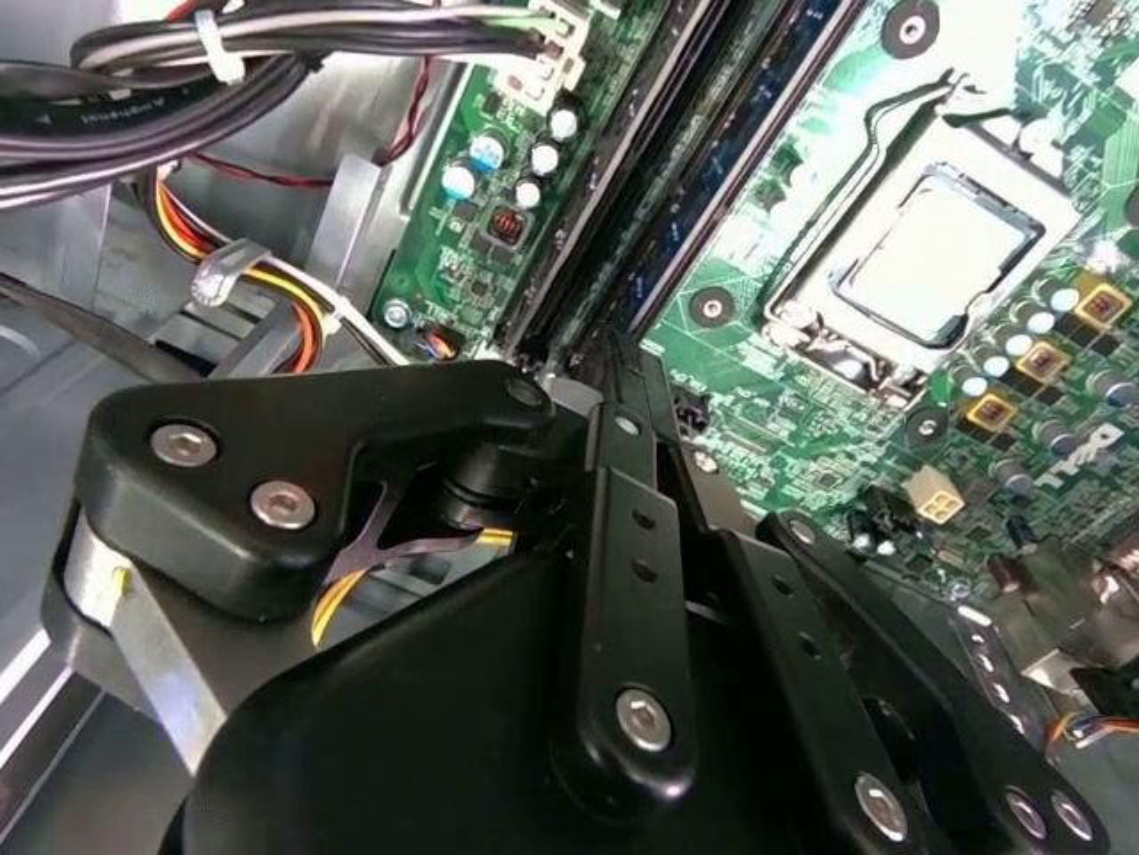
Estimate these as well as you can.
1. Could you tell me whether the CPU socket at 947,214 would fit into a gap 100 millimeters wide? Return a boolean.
True
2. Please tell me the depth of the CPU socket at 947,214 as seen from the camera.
0.165 meters
